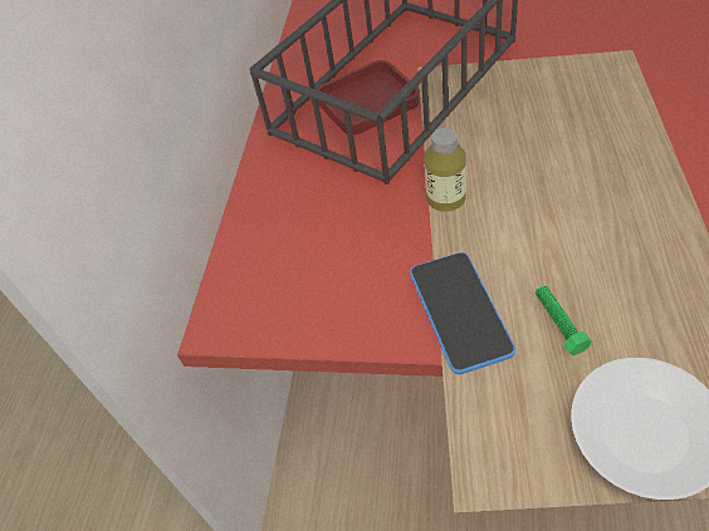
So how far away from us is the bolt at x=563, y=323 in this picture in mm? Answer in JSON.
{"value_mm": 714}

What's the as-the-crow-flies distance from the phone at x=461, y=313 to point x=460, y=170 in mm? Answer in JSON.
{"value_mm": 176}

How far from the camera would you say the phone at x=461, y=313 is in mm? Answer in JSON.
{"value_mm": 751}

Of point x=181, y=153 and the plate at x=650, y=428, which has the smaller depth? Answer in JSON.
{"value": "plate at x=650, y=428"}

